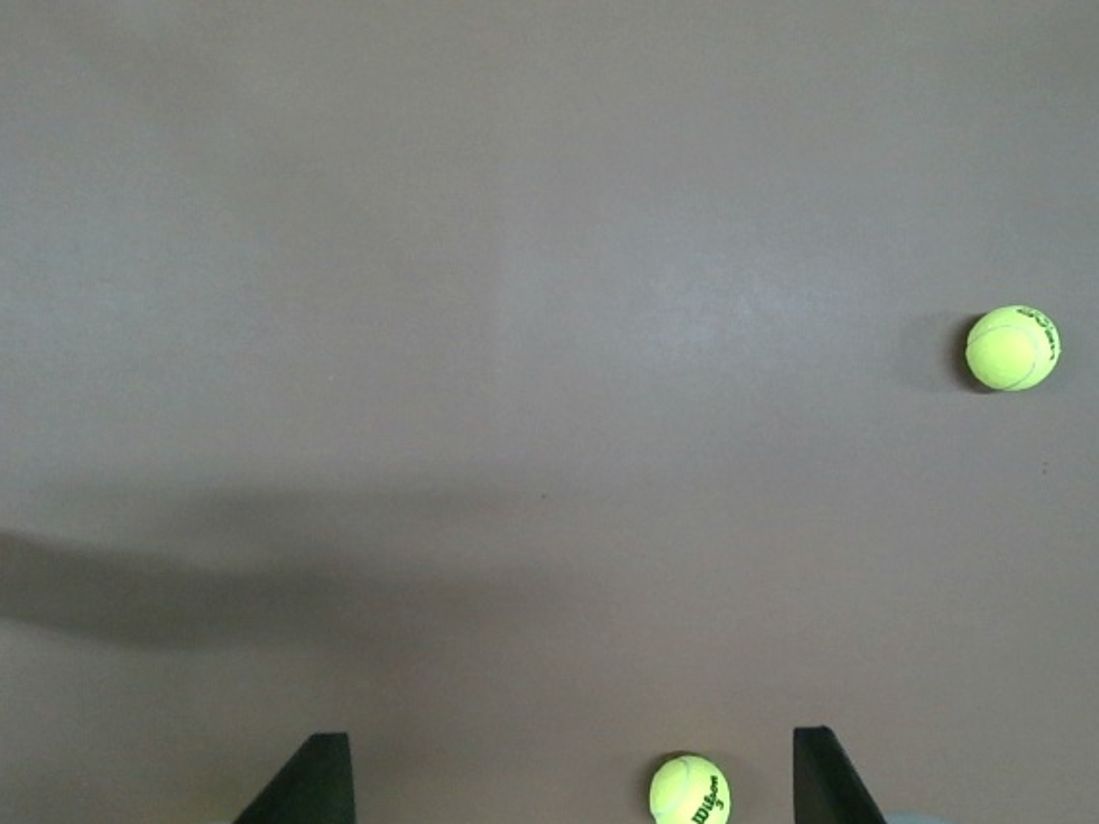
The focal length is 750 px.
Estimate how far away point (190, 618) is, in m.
0.629
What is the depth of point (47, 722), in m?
0.636
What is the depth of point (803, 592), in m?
0.643
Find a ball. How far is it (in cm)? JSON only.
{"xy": [691, 799], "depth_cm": 60.3}
